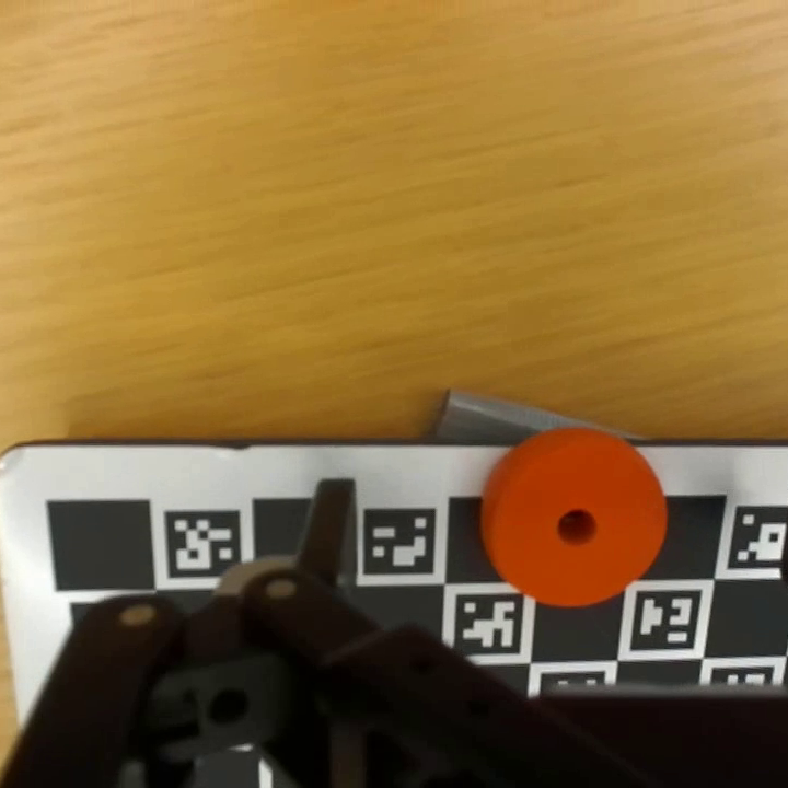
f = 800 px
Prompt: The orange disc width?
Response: 3.8 cm.

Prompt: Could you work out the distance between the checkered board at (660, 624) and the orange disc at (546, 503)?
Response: 4.6 cm.

